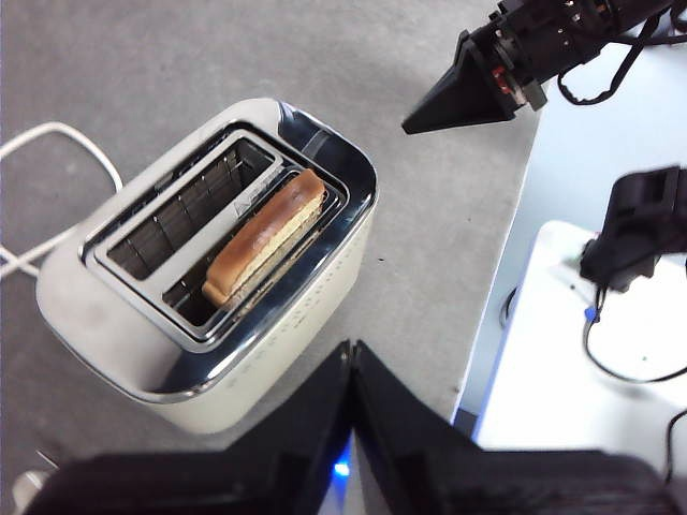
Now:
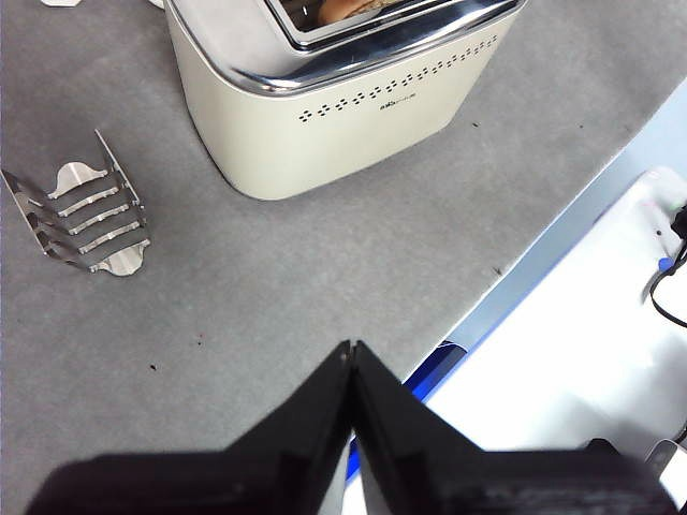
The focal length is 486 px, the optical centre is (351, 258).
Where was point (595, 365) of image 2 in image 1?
[573, 438]
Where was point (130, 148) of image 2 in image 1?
[75, 433]
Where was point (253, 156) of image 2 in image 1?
[197, 419]
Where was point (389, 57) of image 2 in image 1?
[285, 309]
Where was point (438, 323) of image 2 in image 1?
hidden
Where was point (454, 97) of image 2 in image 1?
[353, 266]
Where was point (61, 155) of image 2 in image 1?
[13, 470]
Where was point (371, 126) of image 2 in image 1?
[293, 337]
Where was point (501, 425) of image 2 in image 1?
out of view
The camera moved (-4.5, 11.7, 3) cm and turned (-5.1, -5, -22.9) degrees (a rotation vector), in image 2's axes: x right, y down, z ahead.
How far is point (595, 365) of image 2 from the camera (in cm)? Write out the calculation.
In image 1: (573, 438)
Lens distortion: small
Without the rotation = (573, 438) rotated by (5.1, 5, 22.9) degrees = (535, 476)
Parallax in y = 476 - 365 = 111 px
Pixels from centre = 476 - 258 = 218 px
Depth = (focal length * move down - pixels from centre * move ahead) / parallax = (486 * 11.7 - 218 * 3) / 111 = (5686.2 - 654) / 111 = 5032.2 / 111 = 45.3 cm
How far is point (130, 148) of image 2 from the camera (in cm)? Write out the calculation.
In image 1: (75, 433)
Lens distortion: small
Without the rotation = (75, 433) rotated by (5.1, 5, 22.9) degrees = (97, 276)
Parallax in y = 276 - 148 = 128 px
Pixels from centre = 276 - 258 = 18 px
Depth = (focal length * move down - pixels from centre * move ahead) / parallax = (486 * 11.7 - 18 * 3) / 128 = (5686.2 - 54) / 128 = 5632.2 / 128 = 44.0 cm
